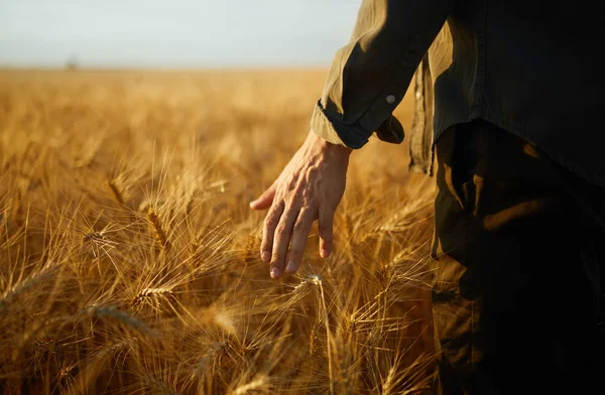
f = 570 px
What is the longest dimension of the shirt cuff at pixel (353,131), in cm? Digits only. 11.8
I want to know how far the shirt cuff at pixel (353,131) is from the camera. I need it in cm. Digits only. 71.5
